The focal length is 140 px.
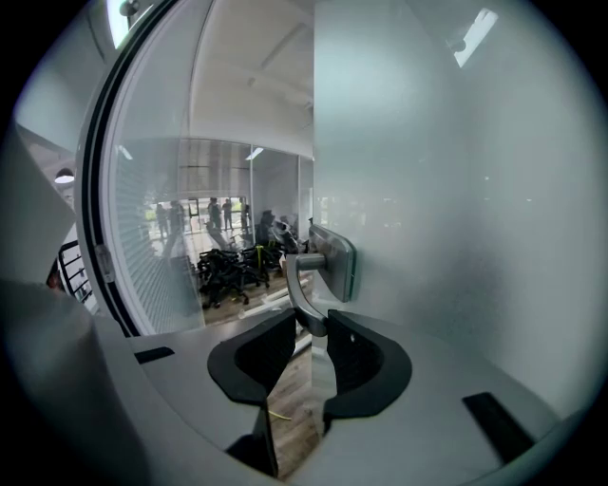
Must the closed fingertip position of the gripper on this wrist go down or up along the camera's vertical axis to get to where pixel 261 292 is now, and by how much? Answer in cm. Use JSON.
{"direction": "down", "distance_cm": 56.5}

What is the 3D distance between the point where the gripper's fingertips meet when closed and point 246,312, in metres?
1.448

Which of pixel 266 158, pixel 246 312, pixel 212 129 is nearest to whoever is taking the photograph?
pixel 246 312

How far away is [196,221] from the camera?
205.8 cm

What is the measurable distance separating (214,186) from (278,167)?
1.397 metres

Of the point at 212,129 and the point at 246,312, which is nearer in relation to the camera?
the point at 246,312

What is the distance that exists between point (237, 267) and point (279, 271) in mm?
648

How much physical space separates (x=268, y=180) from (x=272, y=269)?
1.832m

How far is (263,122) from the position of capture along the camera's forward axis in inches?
93.96

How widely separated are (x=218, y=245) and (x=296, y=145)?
2.789m

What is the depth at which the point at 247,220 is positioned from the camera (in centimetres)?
265.0

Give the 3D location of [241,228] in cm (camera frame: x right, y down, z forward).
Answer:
(-122.6, -24.4, 259.5)

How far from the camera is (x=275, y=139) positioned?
264.7 centimetres

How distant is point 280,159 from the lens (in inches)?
112.61

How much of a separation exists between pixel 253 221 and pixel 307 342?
233.7cm

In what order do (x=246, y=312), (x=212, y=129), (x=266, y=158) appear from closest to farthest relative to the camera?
(x=246, y=312) → (x=212, y=129) → (x=266, y=158)

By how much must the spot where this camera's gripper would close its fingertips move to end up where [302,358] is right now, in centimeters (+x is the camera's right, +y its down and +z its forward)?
(-1.9, 85.3, 81.6)

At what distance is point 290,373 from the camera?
0.784 meters

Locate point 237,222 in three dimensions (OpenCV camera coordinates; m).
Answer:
(-1.293, -0.347, 2.523)

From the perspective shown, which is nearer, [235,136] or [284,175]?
[235,136]

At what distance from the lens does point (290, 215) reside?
10.758 ft

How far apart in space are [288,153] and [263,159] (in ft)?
2.136

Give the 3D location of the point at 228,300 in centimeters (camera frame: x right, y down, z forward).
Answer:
(-85.3, 65.6, 140.0)

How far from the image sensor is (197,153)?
1.844m

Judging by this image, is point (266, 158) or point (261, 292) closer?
point (261, 292)

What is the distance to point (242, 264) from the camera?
186.3cm
